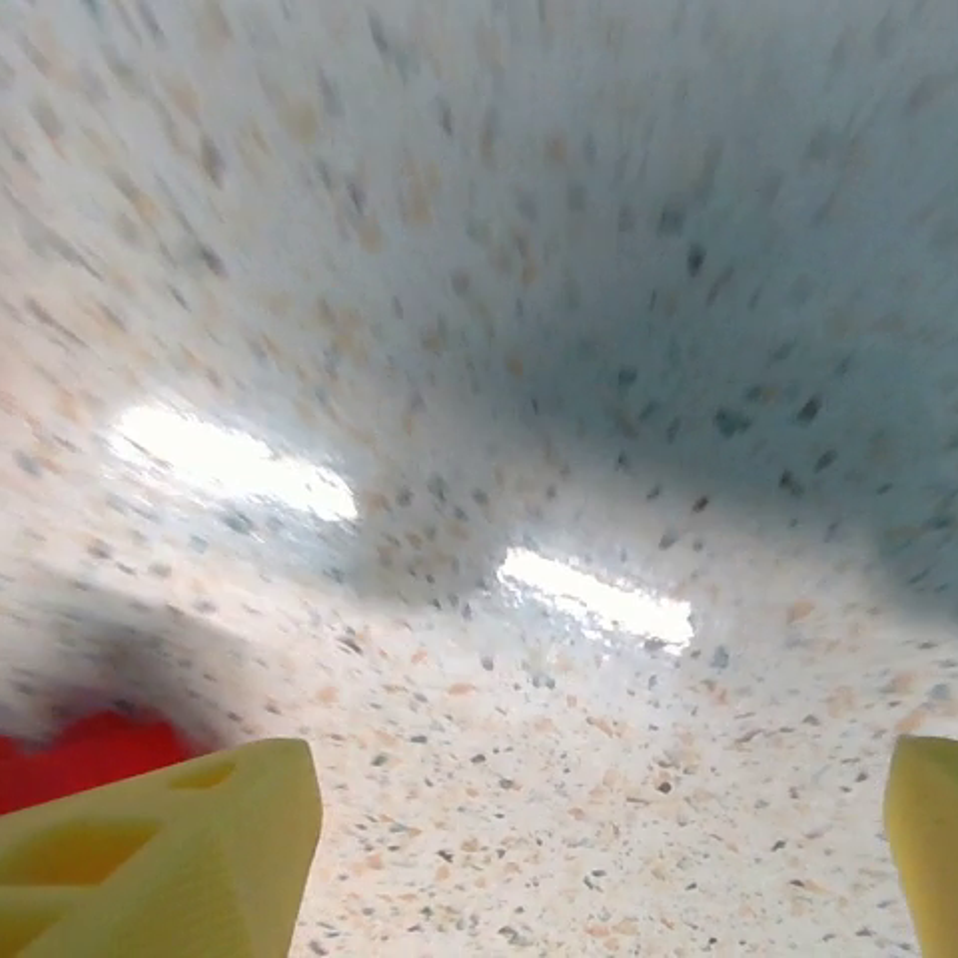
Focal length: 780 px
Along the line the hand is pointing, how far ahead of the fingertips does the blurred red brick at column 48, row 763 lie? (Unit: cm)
About 1.3cm.

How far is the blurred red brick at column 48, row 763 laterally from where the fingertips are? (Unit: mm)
Left 78mm.

